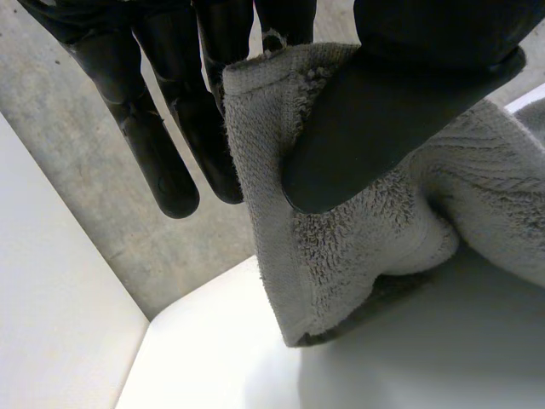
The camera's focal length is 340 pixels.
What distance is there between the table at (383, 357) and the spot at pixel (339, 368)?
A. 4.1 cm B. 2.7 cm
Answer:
A
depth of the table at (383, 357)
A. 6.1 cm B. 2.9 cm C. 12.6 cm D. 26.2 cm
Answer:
D
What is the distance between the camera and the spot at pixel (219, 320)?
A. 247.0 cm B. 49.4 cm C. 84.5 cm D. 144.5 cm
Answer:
B
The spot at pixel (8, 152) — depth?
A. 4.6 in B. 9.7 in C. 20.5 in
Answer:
C
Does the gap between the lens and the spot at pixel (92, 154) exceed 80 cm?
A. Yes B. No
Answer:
B
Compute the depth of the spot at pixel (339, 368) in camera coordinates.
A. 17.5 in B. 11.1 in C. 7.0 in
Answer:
B
